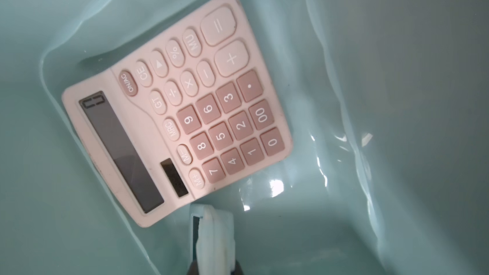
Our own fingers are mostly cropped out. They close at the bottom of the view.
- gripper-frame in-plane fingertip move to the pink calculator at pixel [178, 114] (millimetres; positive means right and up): -30, 51
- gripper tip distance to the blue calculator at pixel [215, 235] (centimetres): 2.8
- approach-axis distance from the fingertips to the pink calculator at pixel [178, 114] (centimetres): 8.0
